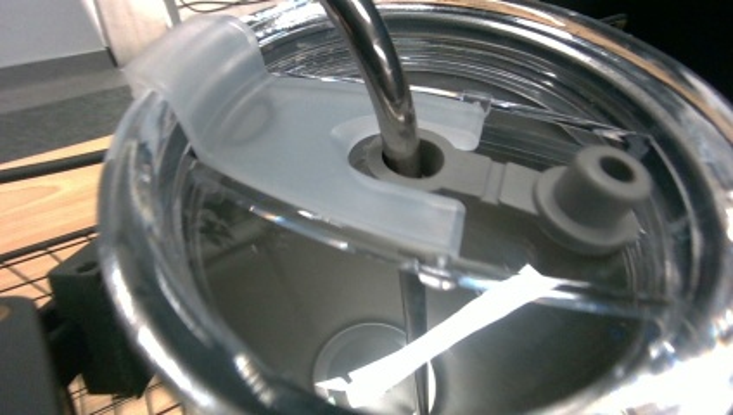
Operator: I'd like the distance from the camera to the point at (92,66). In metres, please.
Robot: 1.32
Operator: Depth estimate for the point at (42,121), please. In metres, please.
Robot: 1.17
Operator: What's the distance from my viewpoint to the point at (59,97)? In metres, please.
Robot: 1.24
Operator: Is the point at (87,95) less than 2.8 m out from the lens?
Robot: Yes
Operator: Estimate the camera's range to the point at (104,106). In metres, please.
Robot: 1.23
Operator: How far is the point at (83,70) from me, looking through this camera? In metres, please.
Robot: 1.32
